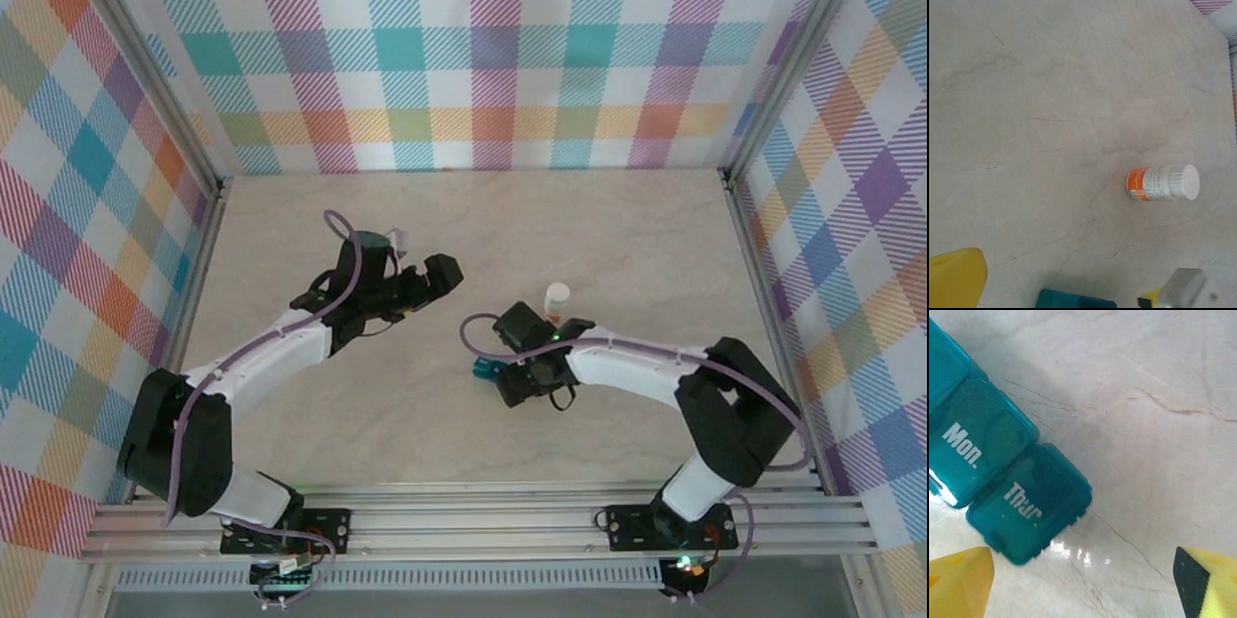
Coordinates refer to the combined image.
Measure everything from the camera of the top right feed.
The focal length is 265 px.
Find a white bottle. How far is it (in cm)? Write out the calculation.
Position in the image: (1163, 183)
Edges: (1125, 183), (1199, 181)
Apparent span = sqrt((1199 - 1125)^2 + (183 - 181)^2) = 74 px
Real span: about 9.0 cm
Distance from the camera = focal length * real span / apparent span = 265 * 9.0 / 74 = 32.2 cm
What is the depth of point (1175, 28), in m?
0.484
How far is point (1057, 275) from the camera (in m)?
0.255
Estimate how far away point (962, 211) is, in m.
0.201
